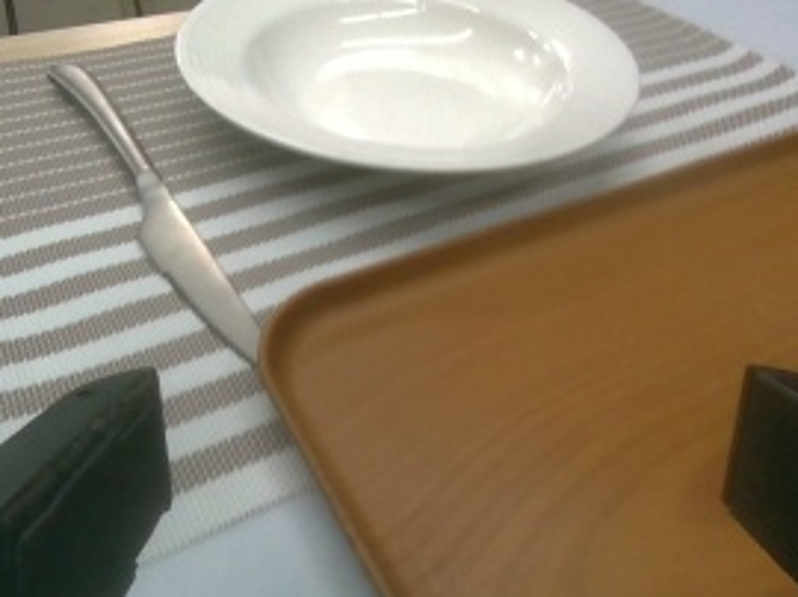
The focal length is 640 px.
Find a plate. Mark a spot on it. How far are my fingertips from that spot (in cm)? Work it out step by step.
Where the fingertips would meet: pixel (442, 391), depth ≈ 11.2 cm
Plate: pixel (400, 84), depth ≈ 32.6 cm
Ahead = object depth - fingertip depth = 32.6 - 11.2 = 21.4 cm
Right of the fingertips ≈ -0.1 cm
Down from the fingertips ≈ -14.4 cm
Total distance = √(ahead² + right² + down²) = √(21.4² + (-0.1)² + (-14.4)²) = 25.8 cm
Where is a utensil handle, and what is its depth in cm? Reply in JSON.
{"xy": [72, 81], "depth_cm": 30.5}
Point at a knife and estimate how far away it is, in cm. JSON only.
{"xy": [178, 252], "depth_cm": 23.7}
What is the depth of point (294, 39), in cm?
32.6
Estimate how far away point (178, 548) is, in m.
0.165
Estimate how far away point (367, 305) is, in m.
0.220
